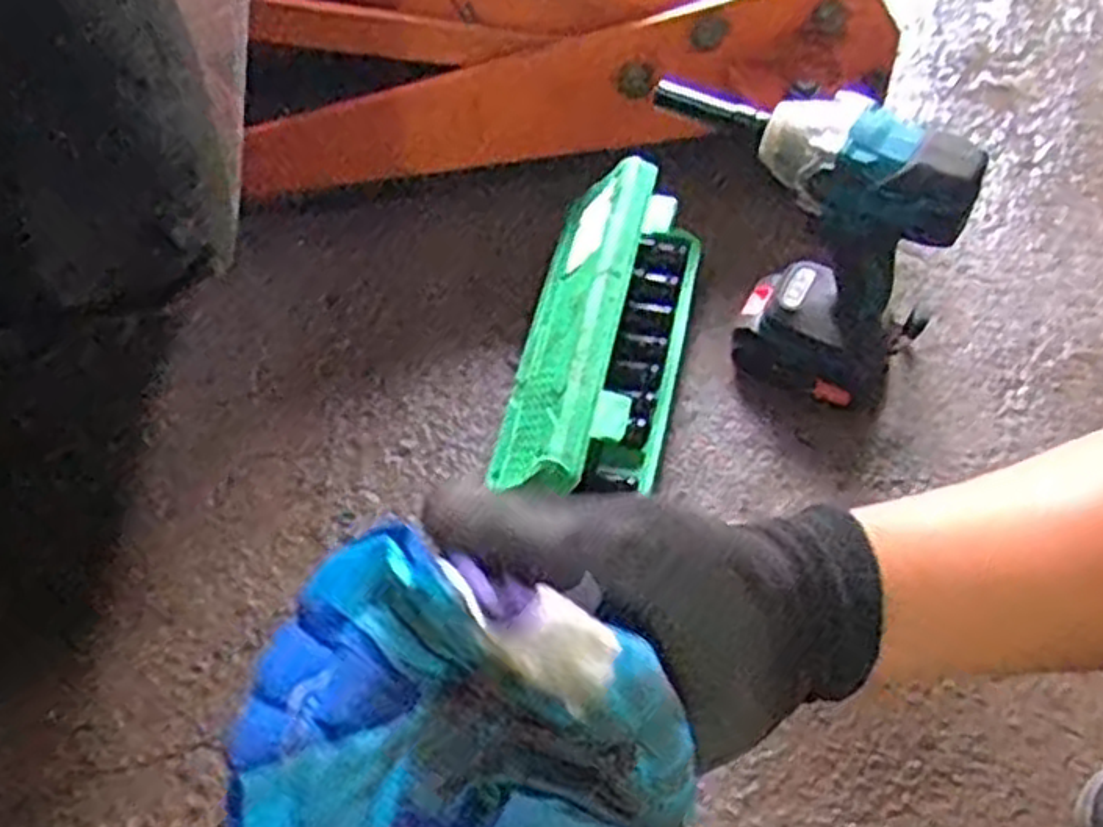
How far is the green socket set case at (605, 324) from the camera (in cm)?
72.7
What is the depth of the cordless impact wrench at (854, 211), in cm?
68.9
